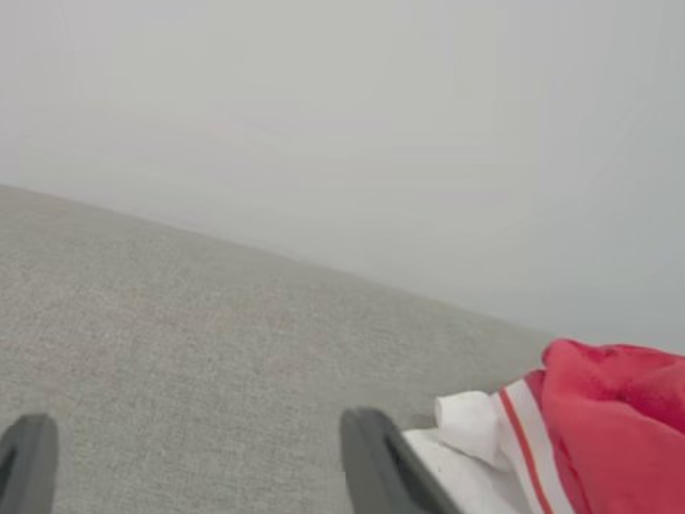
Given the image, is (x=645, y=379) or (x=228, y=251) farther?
(x=228, y=251)

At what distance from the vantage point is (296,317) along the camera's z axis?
43.4 cm

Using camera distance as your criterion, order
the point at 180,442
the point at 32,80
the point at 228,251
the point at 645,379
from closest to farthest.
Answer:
the point at 180,442 → the point at 645,379 → the point at 228,251 → the point at 32,80

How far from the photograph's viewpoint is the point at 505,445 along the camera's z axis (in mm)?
323

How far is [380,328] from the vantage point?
0.46 m

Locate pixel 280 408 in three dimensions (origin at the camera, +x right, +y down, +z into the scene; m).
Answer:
(-0.029, 0.073, 0.339)

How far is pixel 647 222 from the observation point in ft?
2.39

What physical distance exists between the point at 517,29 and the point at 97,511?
0.55 meters

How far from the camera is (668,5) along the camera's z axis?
2.184ft

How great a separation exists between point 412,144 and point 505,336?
0.23 m

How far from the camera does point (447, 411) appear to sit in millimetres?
339

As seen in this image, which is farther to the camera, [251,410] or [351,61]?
[351,61]

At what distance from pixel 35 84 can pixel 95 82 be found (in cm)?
5.7

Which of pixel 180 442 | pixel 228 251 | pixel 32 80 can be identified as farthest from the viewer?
pixel 32 80

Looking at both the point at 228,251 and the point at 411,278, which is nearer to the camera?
the point at 228,251

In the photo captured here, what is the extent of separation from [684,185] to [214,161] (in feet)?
1.40

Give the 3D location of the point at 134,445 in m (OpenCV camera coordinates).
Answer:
(-0.087, 0.079, 0.286)

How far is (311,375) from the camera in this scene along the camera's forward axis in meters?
0.38

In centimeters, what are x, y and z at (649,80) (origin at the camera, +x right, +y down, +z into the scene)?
(25.5, -14.5, 68.5)

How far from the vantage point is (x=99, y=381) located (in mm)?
317

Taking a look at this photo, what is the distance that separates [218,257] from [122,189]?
235mm

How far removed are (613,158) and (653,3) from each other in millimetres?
126

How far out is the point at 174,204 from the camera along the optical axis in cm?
69.3
